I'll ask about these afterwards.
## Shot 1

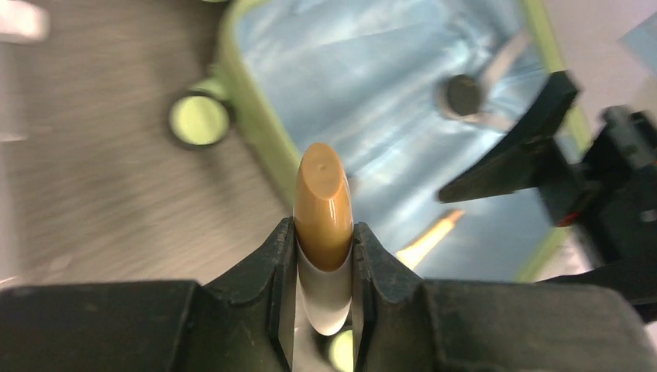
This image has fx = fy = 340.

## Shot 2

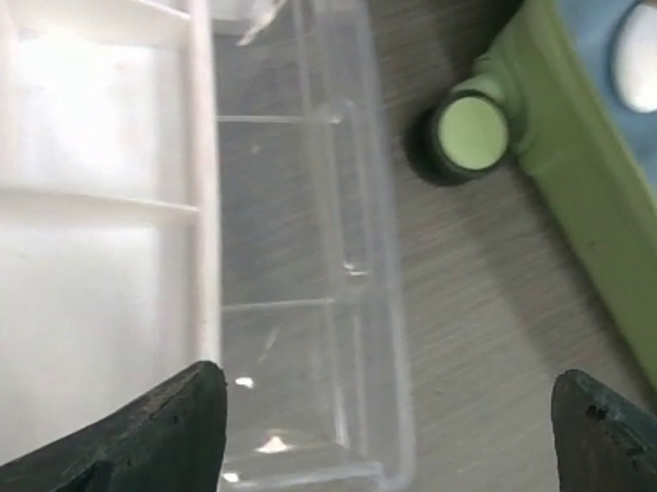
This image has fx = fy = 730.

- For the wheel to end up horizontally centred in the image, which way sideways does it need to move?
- Left.
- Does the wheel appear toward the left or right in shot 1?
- Left.
